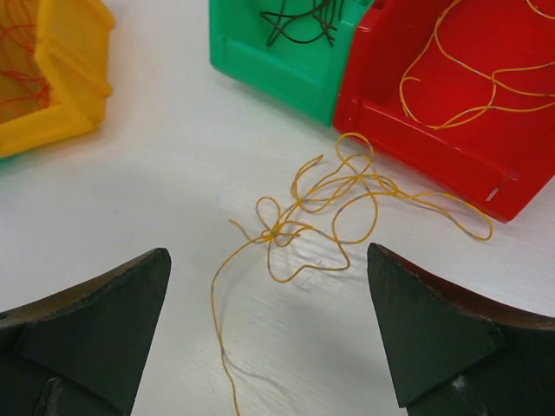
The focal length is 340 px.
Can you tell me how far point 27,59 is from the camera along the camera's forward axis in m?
0.379

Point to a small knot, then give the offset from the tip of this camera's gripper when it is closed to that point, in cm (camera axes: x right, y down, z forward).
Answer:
(276, 231), offset (0.3, -0.3, 10.3)

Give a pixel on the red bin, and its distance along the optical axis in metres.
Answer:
[434, 147], 0.192 metres

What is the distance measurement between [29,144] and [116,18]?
0.562 feet

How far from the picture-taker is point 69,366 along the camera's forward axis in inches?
3.10

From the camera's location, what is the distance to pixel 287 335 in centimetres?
23.2

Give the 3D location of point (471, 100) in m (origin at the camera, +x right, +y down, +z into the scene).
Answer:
(0.126, -0.073, 0.223)

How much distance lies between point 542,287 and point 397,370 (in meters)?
0.137

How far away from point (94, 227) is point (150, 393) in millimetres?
154

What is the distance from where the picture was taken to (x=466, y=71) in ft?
0.756

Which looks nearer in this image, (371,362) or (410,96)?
(371,362)

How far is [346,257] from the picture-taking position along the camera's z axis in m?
0.233

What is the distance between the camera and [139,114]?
33.1 cm

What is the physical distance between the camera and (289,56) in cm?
28.4

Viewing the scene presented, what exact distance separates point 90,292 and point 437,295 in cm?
9.3

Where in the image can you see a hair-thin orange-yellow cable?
(344, 182)

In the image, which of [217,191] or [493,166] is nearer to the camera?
[493,166]

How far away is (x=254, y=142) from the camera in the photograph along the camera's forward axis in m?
0.281

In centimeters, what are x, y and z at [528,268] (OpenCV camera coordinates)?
(14.6, 3.4, 19.8)

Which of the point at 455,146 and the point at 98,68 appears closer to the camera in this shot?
the point at 455,146
